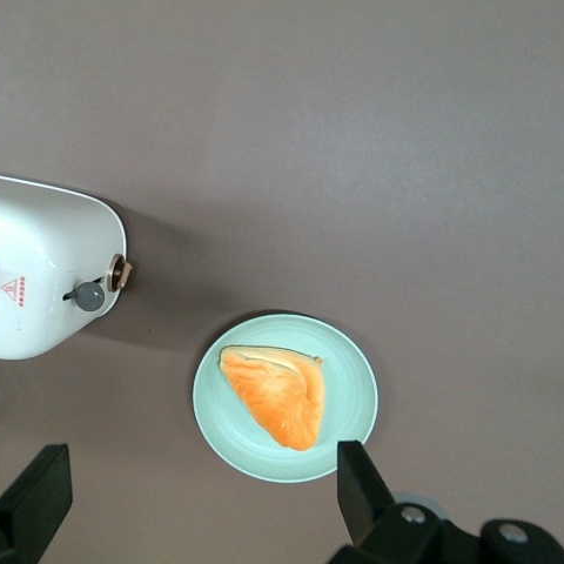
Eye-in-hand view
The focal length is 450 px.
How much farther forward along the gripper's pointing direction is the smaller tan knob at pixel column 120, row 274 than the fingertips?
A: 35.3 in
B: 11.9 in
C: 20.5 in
B

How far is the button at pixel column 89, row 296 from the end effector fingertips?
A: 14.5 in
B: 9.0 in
B

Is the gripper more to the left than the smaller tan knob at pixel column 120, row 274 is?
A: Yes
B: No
B

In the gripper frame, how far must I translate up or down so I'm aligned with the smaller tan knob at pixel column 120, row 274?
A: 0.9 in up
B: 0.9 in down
A

